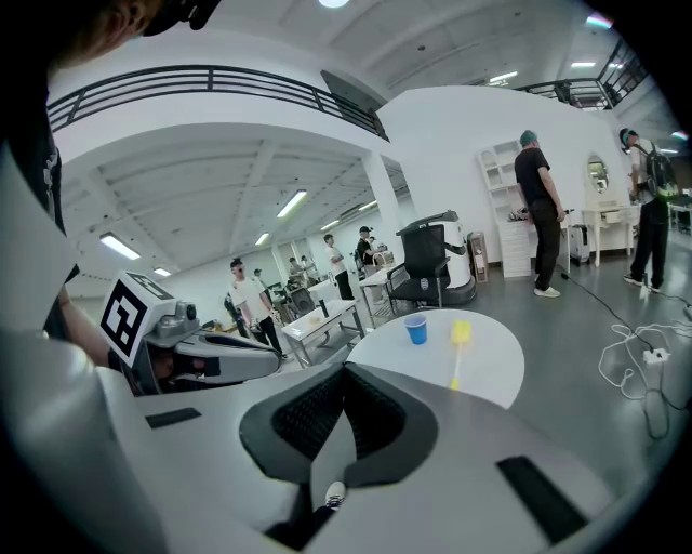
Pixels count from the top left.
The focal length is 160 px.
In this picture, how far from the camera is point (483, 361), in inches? Maybe 11.7 in.
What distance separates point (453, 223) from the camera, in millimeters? The camera is 1527 mm from point (453, 223).
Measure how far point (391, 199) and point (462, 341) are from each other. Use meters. Close to 2.393 m.
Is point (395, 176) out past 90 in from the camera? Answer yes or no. Yes
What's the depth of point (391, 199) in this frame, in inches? Close to 88.8 in.
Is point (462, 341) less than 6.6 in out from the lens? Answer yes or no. No
